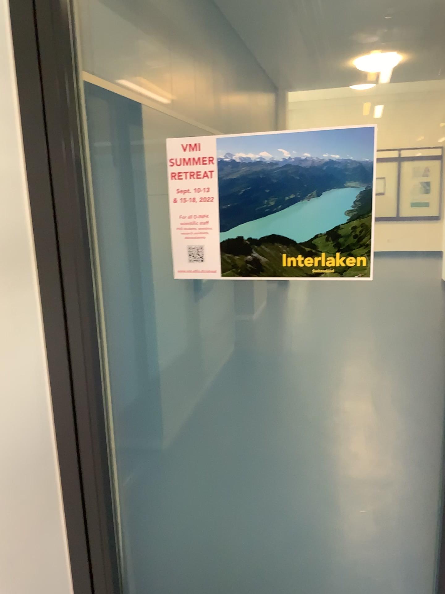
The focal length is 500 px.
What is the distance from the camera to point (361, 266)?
3.23 ft

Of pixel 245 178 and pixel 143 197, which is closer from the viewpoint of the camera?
pixel 245 178

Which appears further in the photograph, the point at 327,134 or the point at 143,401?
the point at 143,401

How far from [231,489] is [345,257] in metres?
2.05

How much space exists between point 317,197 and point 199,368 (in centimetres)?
306

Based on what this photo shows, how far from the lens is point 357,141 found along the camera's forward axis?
947 mm

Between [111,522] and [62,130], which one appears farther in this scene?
[111,522]

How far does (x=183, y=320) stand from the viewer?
352cm

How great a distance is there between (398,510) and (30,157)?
92.6 inches

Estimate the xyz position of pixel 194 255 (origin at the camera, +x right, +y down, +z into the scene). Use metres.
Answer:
(-0.06, -0.08, 1.08)

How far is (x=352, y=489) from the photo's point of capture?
8.72ft

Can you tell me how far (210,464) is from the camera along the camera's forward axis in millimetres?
2941

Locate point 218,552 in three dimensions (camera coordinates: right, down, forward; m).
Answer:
(-0.02, 1.17, 2.22)

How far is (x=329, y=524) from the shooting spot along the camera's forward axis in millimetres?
2381

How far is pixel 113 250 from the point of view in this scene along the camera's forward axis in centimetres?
295

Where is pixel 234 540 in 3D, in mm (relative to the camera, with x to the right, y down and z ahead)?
(58, 1152, 2291)

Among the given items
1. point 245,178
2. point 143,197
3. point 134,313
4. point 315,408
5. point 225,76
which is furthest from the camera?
point 225,76

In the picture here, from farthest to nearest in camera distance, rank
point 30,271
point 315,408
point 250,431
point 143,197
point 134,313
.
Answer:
1. point 315,408
2. point 250,431
3. point 134,313
4. point 143,197
5. point 30,271

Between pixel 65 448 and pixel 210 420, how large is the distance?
7.87 feet

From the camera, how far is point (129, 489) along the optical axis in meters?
2.75

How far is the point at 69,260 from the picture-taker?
110 cm

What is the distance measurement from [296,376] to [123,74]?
2794 millimetres

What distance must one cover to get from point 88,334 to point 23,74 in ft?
1.91
